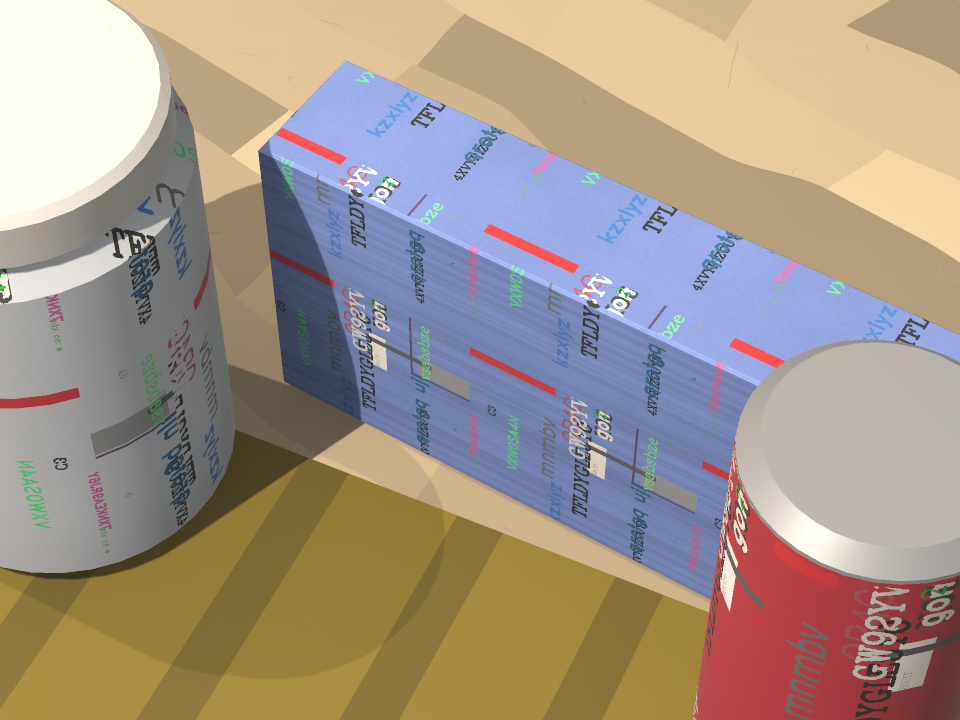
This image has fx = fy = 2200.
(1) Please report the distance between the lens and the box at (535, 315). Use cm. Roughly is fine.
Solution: ~48cm
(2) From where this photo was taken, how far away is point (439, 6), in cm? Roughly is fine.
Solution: ~66cm
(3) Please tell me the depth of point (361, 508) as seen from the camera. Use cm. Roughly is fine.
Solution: ~54cm
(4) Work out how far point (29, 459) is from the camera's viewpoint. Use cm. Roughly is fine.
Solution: ~48cm
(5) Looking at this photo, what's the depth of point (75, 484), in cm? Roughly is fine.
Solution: ~49cm
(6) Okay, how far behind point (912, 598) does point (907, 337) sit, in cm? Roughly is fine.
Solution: ~9cm
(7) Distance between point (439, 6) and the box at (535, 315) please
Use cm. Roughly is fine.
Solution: ~20cm
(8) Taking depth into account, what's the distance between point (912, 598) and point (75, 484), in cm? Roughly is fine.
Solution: ~20cm
